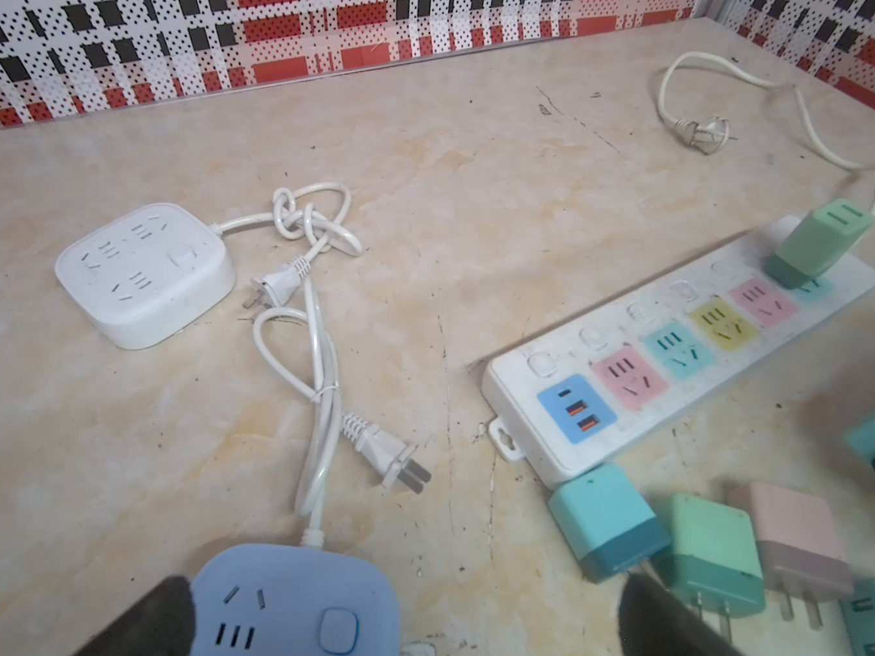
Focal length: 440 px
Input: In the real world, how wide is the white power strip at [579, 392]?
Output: Around 8.2 cm across.
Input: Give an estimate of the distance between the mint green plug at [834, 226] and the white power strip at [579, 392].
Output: Just about 19.2 cm.
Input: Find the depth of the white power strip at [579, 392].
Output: Depth: 25.7 cm.
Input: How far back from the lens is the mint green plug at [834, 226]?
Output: It's roughly 27.3 cm from the lens.
